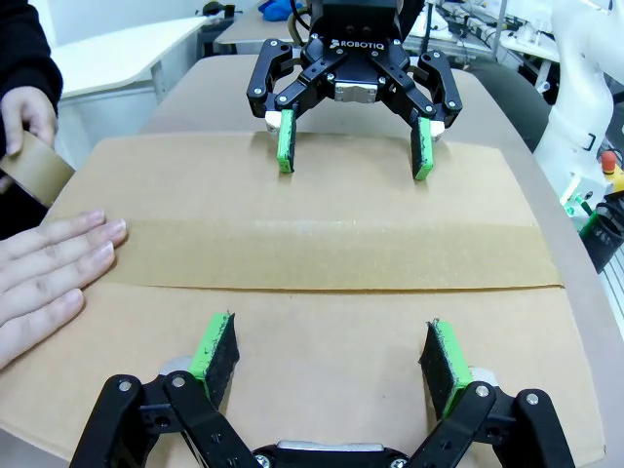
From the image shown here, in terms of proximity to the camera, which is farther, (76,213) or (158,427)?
(76,213)

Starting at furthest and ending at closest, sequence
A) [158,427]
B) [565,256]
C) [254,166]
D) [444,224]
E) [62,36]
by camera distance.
1. [62,36]
2. [565,256]
3. [254,166]
4. [444,224]
5. [158,427]

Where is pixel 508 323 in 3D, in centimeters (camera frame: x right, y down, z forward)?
(9.5, 4.1, 15.0)

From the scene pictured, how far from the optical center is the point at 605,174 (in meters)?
0.558

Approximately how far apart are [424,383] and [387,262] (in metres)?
0.071

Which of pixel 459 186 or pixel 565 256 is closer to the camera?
pixel 459 186

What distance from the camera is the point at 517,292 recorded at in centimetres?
16.2

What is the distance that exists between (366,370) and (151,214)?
0.162 metres

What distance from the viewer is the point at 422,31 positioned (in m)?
1.319

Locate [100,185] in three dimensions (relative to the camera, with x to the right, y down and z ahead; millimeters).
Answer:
(-158, -40, 229)

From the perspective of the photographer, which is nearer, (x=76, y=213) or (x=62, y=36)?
(x=76, y=213)

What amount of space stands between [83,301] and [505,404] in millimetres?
195

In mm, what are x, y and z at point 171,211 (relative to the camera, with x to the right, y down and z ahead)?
(-90, -18, 213)

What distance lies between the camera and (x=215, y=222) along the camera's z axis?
0.679ft

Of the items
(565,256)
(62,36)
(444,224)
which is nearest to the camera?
(444,224)

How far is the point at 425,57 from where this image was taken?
0.242 m

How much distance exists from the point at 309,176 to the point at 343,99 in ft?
0.212

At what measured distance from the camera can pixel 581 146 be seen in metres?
0.472

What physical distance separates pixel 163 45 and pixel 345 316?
930mm

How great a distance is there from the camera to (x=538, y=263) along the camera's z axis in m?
0.175

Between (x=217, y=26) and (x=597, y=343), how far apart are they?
2.786 meters

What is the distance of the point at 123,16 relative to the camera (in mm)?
1485

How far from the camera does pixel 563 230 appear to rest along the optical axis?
1.132 feet
